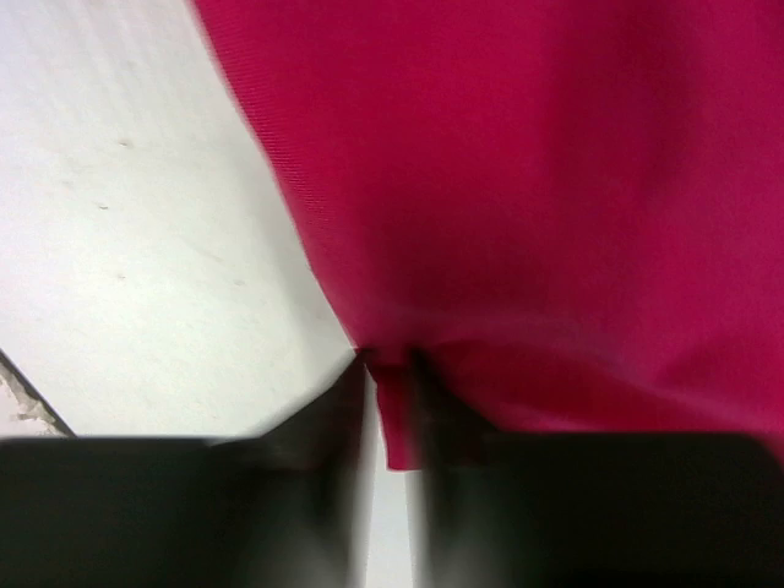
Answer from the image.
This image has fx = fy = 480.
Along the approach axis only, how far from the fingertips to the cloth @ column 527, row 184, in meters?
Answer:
The cloth @ column 527, row 184: 0.009 meters.
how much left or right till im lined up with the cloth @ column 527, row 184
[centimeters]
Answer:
Just about 3.2 centimeters right.
